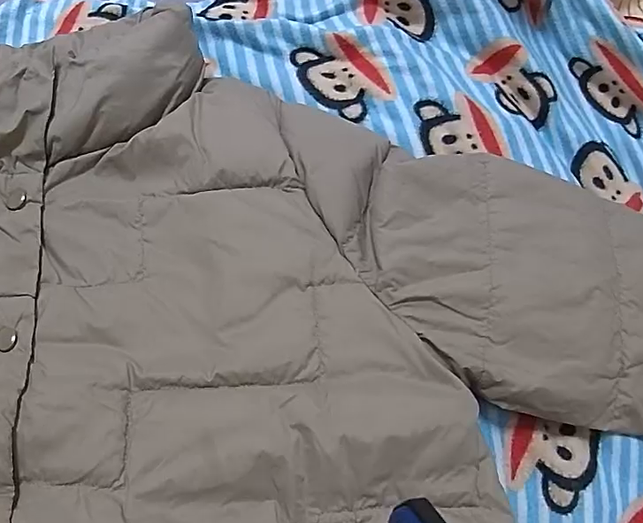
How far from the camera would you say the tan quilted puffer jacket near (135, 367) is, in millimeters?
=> 270 mm
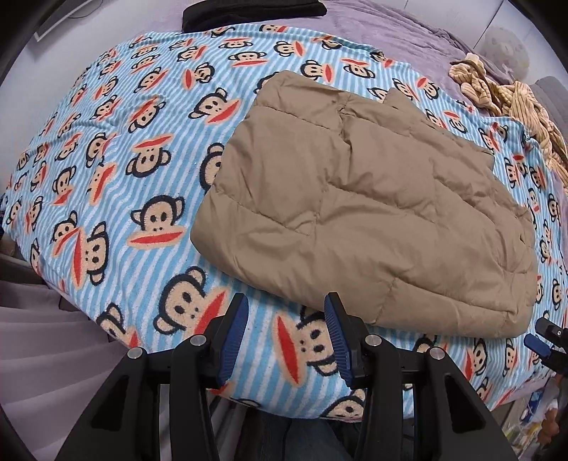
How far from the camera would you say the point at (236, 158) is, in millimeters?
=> 194 mm
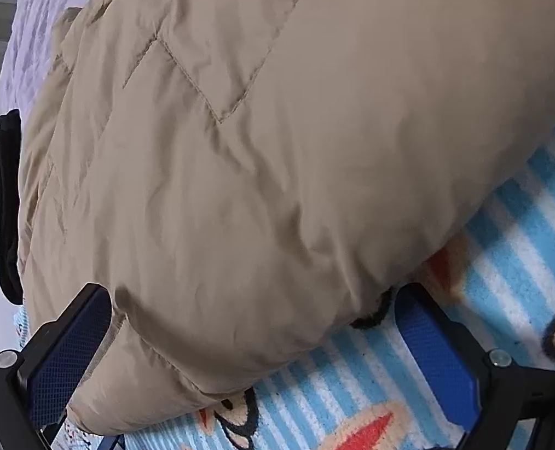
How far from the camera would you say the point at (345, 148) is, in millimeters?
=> 65 mm
